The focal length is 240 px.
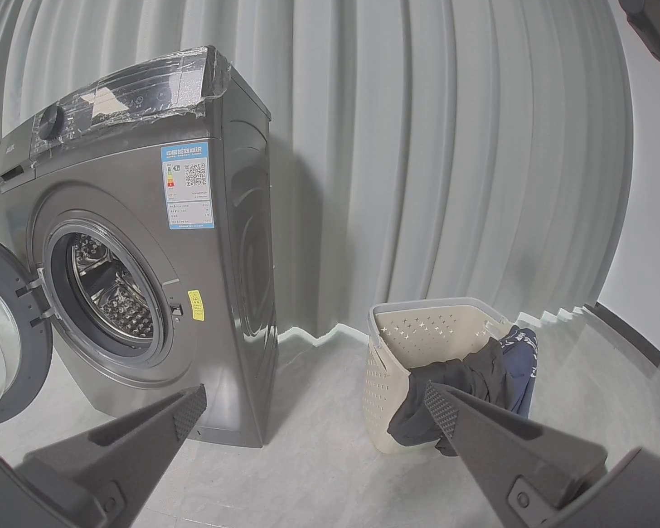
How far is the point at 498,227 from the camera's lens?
0.893 metres

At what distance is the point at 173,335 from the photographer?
0.352 metres

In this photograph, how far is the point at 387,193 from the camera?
782mm

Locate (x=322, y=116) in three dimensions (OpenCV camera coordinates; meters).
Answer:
(-0.017, -0.462, 0.664)

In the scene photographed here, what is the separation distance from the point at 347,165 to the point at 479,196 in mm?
523

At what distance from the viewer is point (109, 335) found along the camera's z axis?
16.23 inches

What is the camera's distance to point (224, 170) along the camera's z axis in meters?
0.279

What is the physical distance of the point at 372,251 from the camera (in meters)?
0.877

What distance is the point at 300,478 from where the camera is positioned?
453mm

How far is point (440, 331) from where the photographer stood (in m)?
0.666

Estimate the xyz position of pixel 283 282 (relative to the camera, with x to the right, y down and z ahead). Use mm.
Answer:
(-181, 72, 896)

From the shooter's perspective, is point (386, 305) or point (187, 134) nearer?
point (187, 134)

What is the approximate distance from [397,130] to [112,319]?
0.992 meters

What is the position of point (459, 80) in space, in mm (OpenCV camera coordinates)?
(503, -693, 696)

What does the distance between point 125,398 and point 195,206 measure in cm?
57.3

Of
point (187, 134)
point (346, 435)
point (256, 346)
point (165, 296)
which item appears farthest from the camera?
point (346, 435)

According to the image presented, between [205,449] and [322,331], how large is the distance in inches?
24.38

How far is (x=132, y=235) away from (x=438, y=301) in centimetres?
71.9

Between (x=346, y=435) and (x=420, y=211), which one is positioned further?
(x=420, y=211)

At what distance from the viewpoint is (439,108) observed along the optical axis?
0.683 meters

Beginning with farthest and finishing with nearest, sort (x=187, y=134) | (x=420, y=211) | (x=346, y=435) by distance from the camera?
(x=420, y=211) → (x=346, y=435) → (x=187, y=134)

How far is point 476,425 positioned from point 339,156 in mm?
797

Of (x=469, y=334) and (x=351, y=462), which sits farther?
(x=469, y=334)
